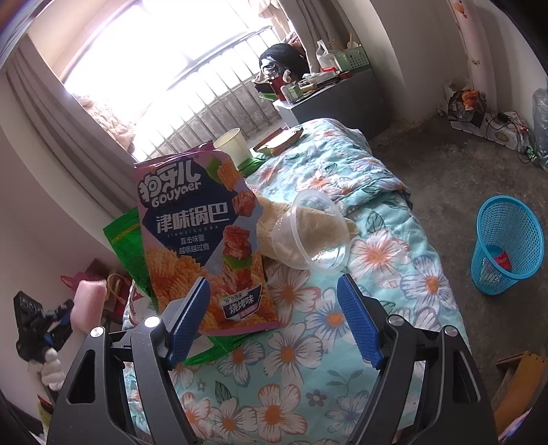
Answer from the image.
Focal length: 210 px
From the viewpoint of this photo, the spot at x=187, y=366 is 228 millimetres away.
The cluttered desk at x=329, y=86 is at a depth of 896 millimetres.
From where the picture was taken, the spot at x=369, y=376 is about 123 millimetres away.
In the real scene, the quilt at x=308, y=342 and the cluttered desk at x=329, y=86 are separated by 1141 millimetres, point to point.
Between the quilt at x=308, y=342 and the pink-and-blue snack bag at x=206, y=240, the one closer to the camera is the quilt.
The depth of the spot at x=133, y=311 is 291 millimetres.
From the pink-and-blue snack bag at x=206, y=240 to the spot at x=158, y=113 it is 2408 millimetres.
